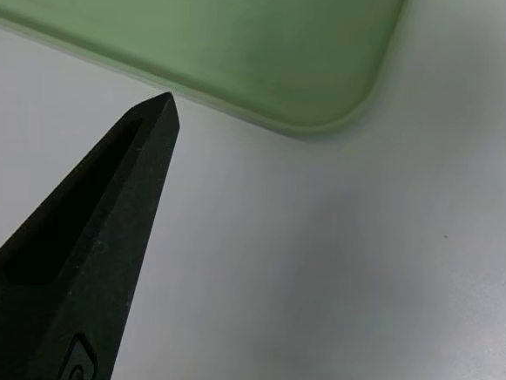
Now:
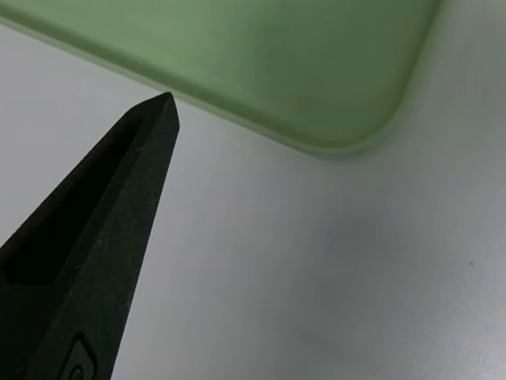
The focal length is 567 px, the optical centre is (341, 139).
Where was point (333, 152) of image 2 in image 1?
[312, 133]
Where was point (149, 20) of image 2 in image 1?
[135, 15]
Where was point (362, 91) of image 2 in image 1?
[338, 75]
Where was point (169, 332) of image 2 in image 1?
[155, 314]
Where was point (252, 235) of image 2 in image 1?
[235, 216]
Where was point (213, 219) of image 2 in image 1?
[198, 201]
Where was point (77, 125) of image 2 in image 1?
[64, 117]
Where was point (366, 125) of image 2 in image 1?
[342, 107]
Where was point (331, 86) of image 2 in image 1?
[308, 72]
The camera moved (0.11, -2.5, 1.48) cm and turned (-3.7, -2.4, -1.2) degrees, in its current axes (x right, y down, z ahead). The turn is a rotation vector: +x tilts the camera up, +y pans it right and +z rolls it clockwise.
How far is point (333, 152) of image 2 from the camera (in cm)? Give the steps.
In image 1: (312, 133)
Lens distortion: small
Corrected for the turn = (312, 133) rotated by (3.7, 2.4, 1.2) degrees = (336, 96)
Shift in y = 96 − 152 = -56 px
Pixels from centre = 96 − 139 = -43 px
Depth = (focal length × move down − pixels from centre × move ahead) ÷ shift = (567 × (-2.5) − (-43) × 1.48) ÷ (-56) = (-1417.5 − (-63.64)) ÷ (-56) = -1353.86 ÷ (-56) = 24.2 cm
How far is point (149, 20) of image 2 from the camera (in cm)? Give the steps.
In image 1: (135, 15)
Lens distortion: small
Corrected for the turn = (135, 15) rotated by (3.7, 2.4, 1.2) degrees = (161, -26)
Shift in y = -26 − 20 = -46 px
Pixels from centre = -26 − 139 = -165 px
Depth = (focal length × move down − pixels from centre × move ahead) ÷ shift = (567 × (-2.5) − (-165) × 1.48) ÷ (-46) = (-1417.5 − (-244.2)) ÷ (-46) = -1173.3 ÷ (-46) = 25.5 cm
